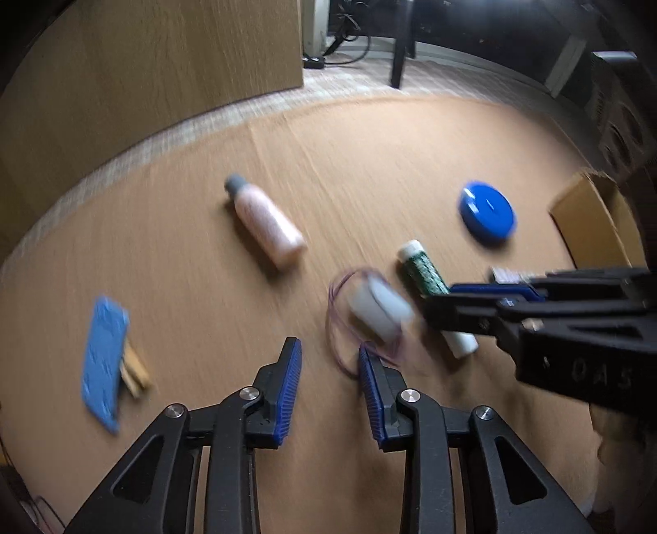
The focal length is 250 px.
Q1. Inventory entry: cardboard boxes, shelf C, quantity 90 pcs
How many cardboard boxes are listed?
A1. The entry lists 90 pcs of cardboard boxes.

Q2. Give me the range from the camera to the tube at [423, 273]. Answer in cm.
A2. About 12.4 centimetres

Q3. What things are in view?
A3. Bottle, round lid, green and white tube, flat blue item, cord, cardboard box, black grippers

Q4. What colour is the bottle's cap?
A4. The bottle's cap is grey.

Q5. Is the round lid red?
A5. No, the round lid is blue.

